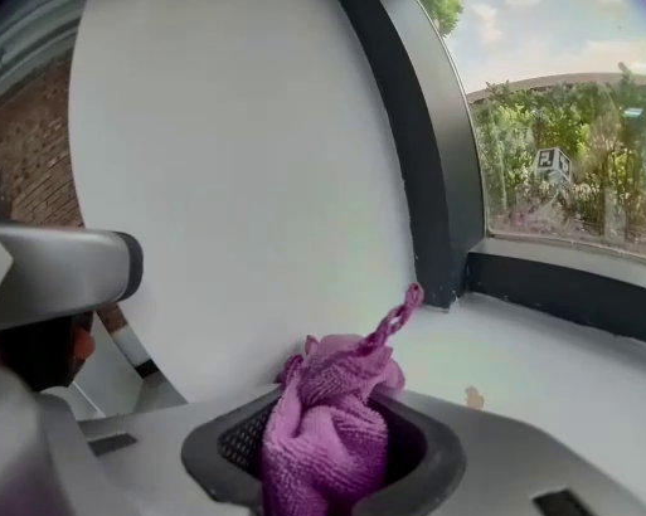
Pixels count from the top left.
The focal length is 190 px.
Camera-to-spot at pixel <169, 200> range (centimetres)?
9.3 cm

So how far away from us is the spot at pixel <421, 161> in this picture (centimetres)?
15.4 cm

Could you estimate how far the spot at pixel <476, 179> is from the camera (centimetres)?
18.6 cm

I need to know which is nearer the camera, the spot at pixel <233, 307> or the spot at pixel <363, 131>.
the spot at pixel <233, 307>

nearer the camera? the spot at pixel <438, 249> or the spot at pixel <223, 256>
the spot at pixel <223, 256>

Q: distance between the spot at pixel <233, 307> and the spot at pixel <223, 256> (centimetres)?
3.4 cm

